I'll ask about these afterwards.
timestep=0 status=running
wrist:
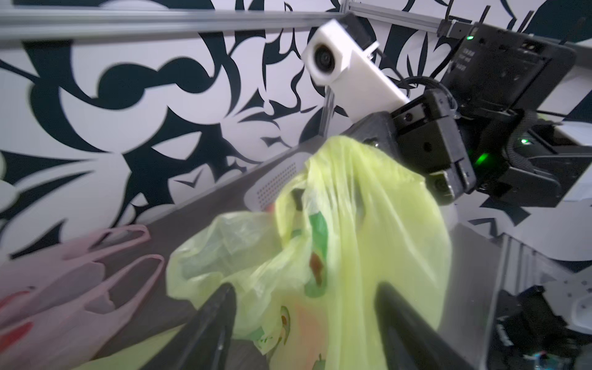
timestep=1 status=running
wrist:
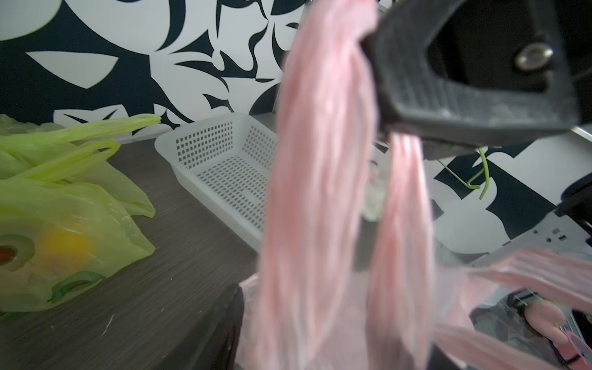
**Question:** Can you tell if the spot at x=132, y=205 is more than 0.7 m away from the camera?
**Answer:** no

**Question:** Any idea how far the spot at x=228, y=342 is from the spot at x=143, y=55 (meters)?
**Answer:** around 0.579 m

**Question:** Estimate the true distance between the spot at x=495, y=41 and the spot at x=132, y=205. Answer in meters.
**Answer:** around 0.473 m

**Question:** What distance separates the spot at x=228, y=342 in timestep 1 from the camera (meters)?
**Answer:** around 0.077 m

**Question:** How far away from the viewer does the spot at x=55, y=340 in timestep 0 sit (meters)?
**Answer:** around 0.341 m

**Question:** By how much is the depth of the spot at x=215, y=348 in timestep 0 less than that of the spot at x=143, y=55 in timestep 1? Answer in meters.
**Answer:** 0.376 m

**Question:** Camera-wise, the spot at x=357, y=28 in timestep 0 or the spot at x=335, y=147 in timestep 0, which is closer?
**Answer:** the spot at x=335, y=147 in timestep 0

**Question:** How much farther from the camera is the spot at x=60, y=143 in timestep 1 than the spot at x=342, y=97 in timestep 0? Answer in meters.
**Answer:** 0.091 m

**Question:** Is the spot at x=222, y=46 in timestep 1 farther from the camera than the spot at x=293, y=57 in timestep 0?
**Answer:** no

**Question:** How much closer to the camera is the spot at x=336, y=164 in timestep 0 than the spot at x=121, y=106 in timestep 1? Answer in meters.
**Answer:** 0.355 m

